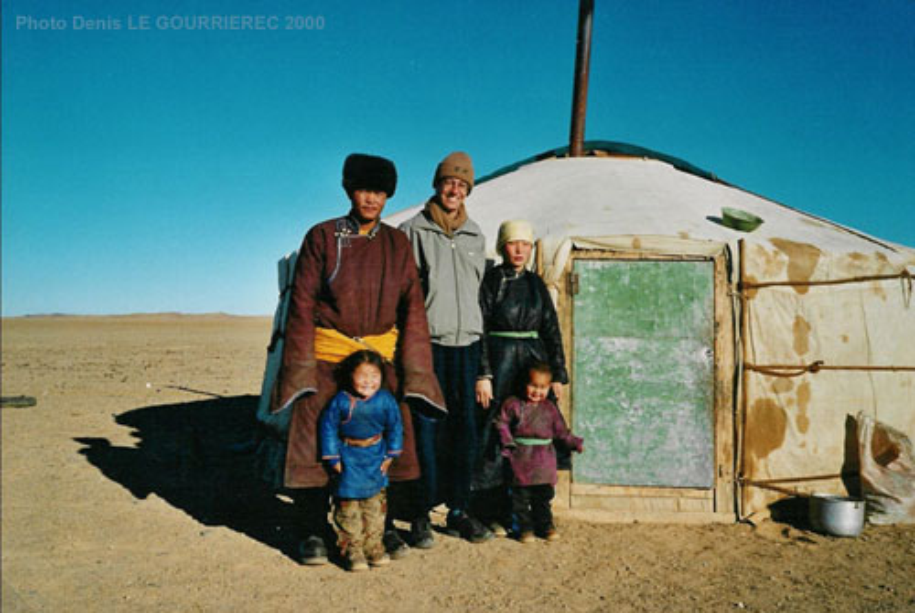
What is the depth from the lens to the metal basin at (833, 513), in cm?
392.4
